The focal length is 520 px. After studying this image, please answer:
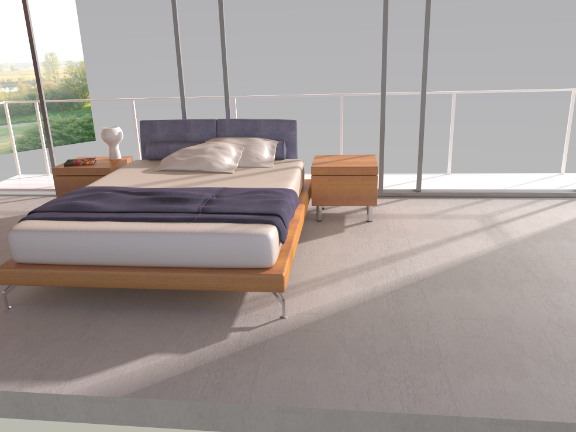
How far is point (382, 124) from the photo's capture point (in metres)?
5.63

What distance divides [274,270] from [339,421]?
1074 millimetres

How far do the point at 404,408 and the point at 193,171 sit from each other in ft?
10.2

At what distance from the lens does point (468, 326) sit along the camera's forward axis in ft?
10.4

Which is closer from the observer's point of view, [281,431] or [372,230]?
[281,431]

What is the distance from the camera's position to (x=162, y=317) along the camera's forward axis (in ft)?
11.1

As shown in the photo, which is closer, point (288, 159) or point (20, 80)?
point (288, 159)

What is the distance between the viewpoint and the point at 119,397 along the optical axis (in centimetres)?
262

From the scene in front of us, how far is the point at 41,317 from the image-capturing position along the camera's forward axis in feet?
11.3

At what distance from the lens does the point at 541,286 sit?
366 cm

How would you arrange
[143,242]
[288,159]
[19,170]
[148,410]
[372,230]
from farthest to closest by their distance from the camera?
[19,170] > [288,159] > [372,230] > [143,242] > [148,410]

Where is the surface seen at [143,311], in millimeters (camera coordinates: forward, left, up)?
(3474, 971, -644)

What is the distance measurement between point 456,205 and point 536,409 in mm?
3280

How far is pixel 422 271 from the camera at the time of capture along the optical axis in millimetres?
3953

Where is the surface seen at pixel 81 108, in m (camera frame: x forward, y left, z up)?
(23.77, 9.48, 4.94)

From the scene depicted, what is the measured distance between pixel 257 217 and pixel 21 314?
173 cm

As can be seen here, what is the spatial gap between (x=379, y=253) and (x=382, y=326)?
1.18 meters

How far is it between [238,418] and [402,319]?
1.25 m

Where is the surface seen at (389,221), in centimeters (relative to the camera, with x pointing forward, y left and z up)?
(509, -99, -5)

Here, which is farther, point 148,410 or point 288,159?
point 288,159

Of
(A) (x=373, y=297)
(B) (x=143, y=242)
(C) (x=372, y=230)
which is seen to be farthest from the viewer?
(C) (x=372, y=230)

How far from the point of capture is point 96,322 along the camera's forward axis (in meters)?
3.36

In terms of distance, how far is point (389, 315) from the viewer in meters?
3.33
